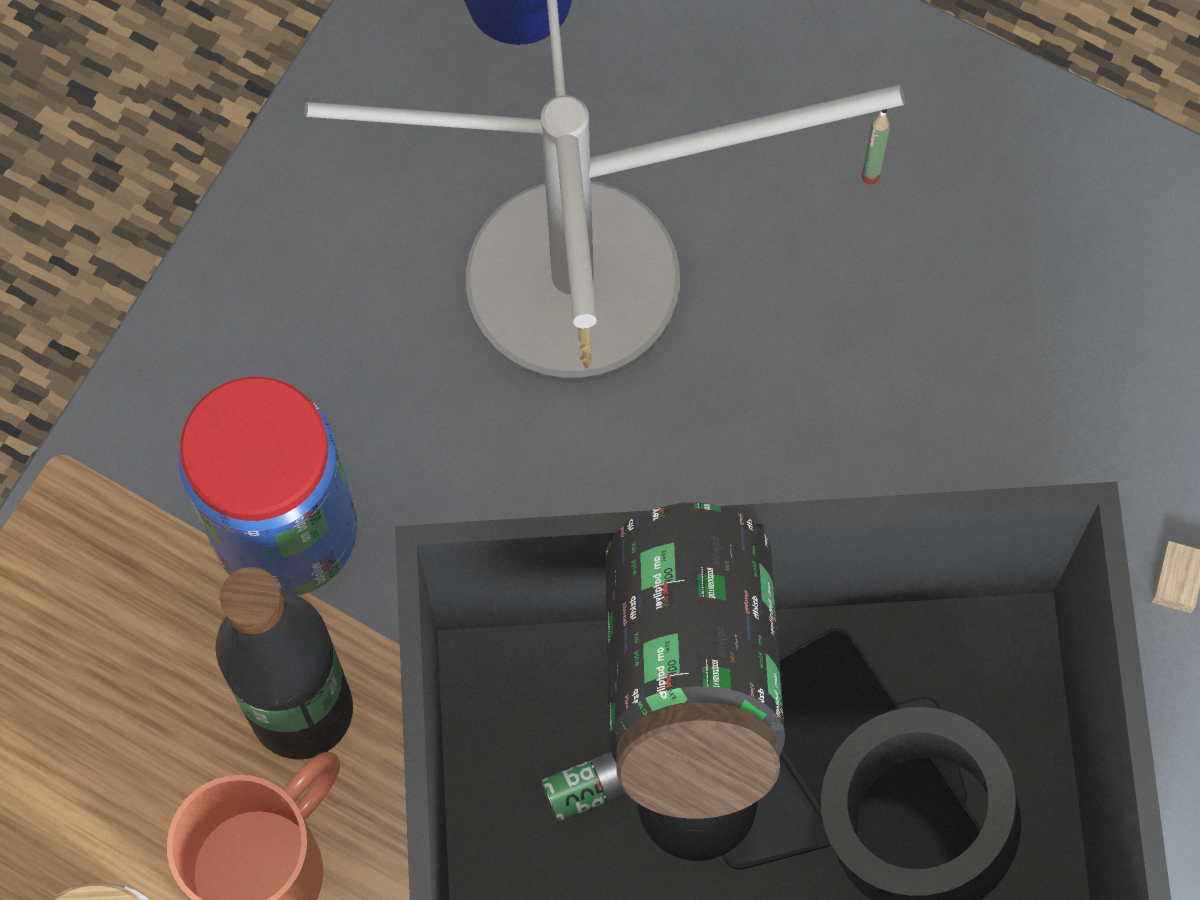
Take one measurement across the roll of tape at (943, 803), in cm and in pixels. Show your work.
Actual size ≈ 10.6 cm
Edges: (821, 803), (1018, 803)
Apparent size = 1018 - 821 = 197 px
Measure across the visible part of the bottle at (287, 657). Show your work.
Actual size ≈ 5.8 cm
Edges: (227, 682), (331, 641)
Apparent size = √((331 - 227)² + (682 - 641)²) = 112 px
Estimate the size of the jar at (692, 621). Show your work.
Actual size ≈ 16.1 cm
Edges: (689, 502), (699, 817)
Apparent size = √((699 - 689)² + (817 - 502)²) = 315 px
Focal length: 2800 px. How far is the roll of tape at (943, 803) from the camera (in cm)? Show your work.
Depth = focal length × actual size / apparent size = 2800 × 10.6 / 197 = 150.7 cm
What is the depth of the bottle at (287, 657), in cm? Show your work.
Depth = focal length × actual size / apparent size = 2800 × 5.8 / 112 = 145.0 cm
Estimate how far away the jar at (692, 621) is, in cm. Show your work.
Depth = focal length × actual size / apparent size = 2800 × 16.1 / 315 = 143.1 cm
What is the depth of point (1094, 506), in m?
1.475
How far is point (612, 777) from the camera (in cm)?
156.8
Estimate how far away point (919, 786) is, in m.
1.573
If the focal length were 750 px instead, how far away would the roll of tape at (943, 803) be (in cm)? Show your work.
Depth = focal length × actual size / apparent size = 750 × 10.6 / 197 = 40.4 cm
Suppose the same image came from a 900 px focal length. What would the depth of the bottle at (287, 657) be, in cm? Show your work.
Depth = focal length × actual size / apparent size = 900 × 5.8 / 112 = 46.6 cm
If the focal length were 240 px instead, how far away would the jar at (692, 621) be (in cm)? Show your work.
Depth = focal length × actual size / apparent size = 240 × 16.1 / 315 = 12.3 cm
